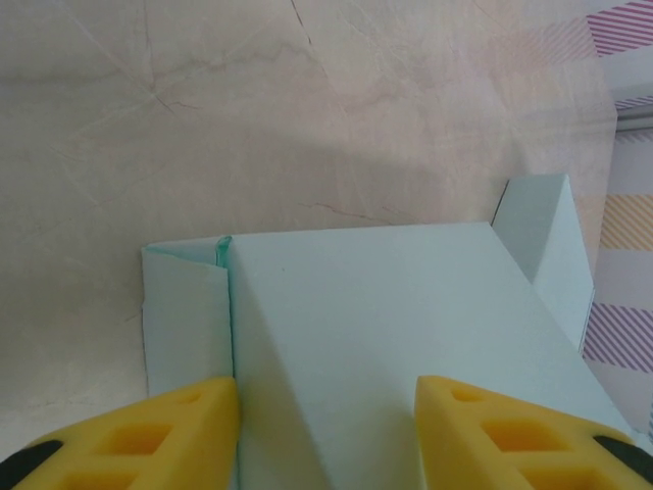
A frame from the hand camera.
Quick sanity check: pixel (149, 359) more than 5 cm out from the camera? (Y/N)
Y.
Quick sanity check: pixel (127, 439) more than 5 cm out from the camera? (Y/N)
Y.
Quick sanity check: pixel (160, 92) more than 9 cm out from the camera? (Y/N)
Y.
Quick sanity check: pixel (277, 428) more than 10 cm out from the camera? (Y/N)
N.
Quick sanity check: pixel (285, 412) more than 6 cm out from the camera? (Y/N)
Y.
